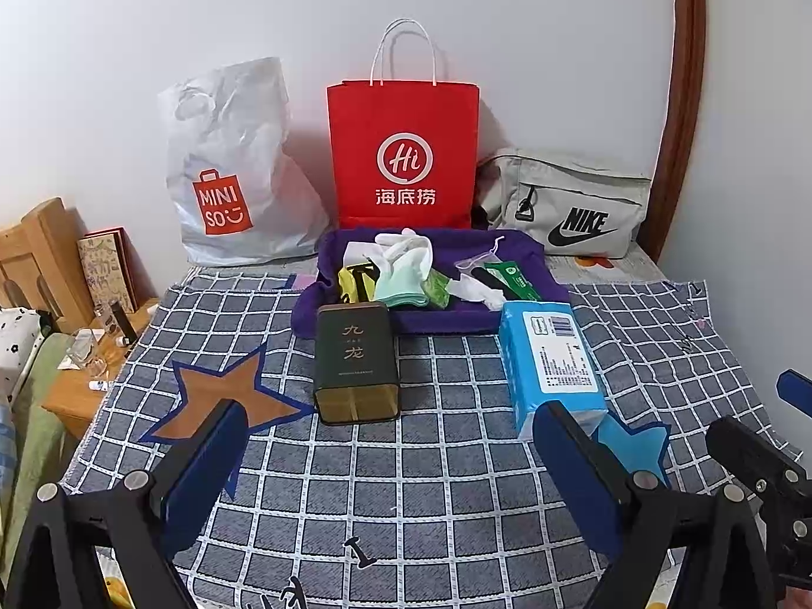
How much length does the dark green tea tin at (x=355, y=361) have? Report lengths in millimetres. about 133 millimetres
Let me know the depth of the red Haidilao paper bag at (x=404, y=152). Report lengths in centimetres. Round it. about 53 centimetres
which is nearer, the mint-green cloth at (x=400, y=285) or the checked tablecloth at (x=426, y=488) the checked tablecloth
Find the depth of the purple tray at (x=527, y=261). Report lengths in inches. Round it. about 22 inches
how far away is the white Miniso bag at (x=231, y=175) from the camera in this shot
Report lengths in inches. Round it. about 18 inches
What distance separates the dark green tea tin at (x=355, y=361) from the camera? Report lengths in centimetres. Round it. about 34 centimetres
